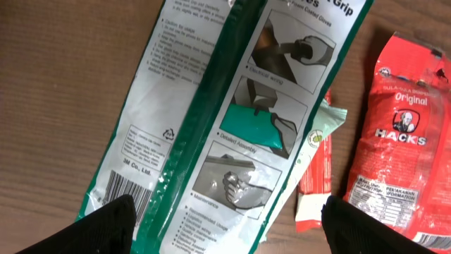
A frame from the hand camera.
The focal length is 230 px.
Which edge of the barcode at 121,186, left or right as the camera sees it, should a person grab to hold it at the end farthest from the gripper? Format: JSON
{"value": "left"}
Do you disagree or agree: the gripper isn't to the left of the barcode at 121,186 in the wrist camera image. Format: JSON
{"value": "agree"}
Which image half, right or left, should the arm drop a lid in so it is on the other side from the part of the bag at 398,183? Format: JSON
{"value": "left"}
